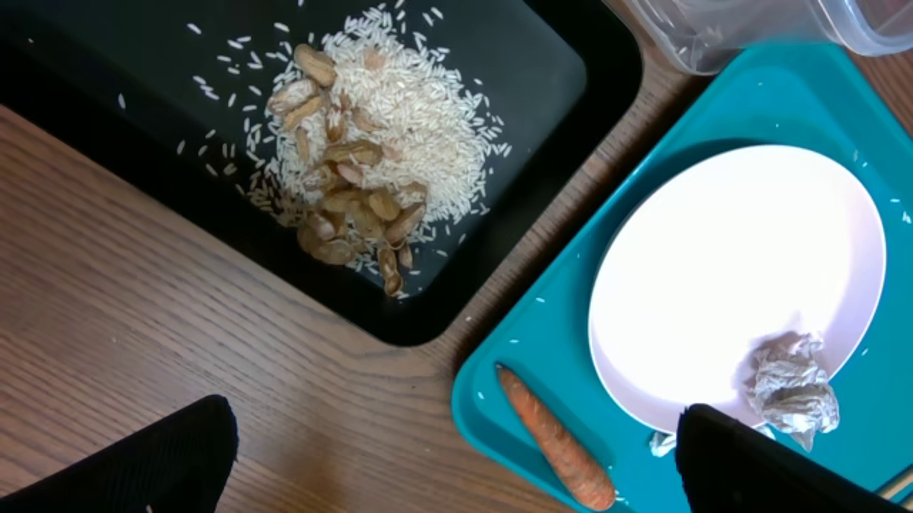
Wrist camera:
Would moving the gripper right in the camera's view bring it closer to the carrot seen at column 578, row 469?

Yes

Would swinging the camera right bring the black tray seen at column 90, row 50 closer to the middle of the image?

No

